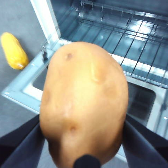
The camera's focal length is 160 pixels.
Can you tell how much farther the camera is from the rack at x=134, y=45 than from the potato at x=84, y=101, in centimetres? Round it.
Around 26 cm deeper.
Which one is more in the foreground, the surface at x=86, y=119 or the open door at x=26, y=89?
That would be the surface at x=86, y=119.
Tell me the distance from the viewpoint to the surface at x=25, y=99. Measure in centimetres. Round it.
I'd say 29 cm.
